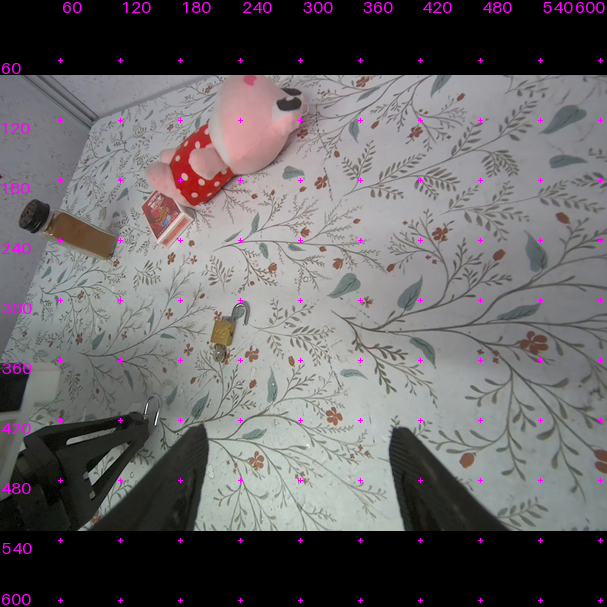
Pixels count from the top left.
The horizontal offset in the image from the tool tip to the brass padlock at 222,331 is 0.085 meters to the left.
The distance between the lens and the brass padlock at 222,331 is 0.290 meters.
